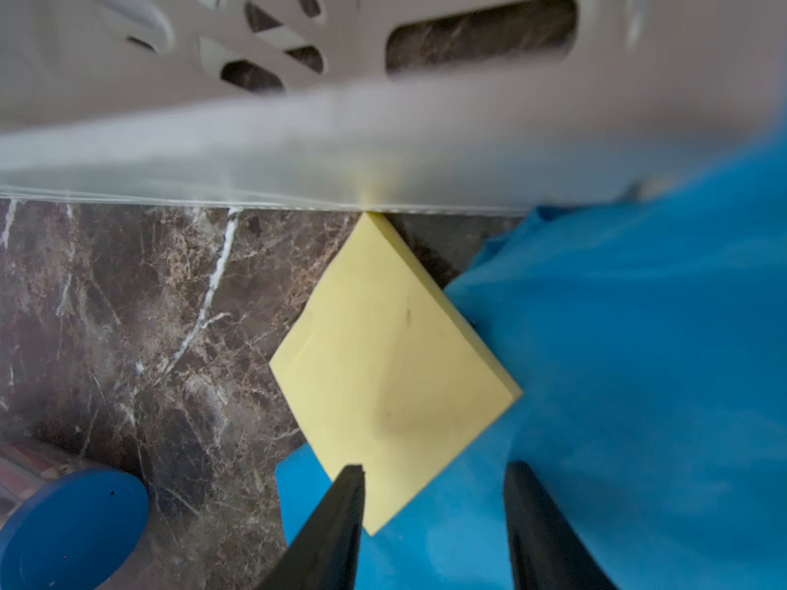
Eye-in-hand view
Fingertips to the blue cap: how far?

About 250 mm from the blue cap.

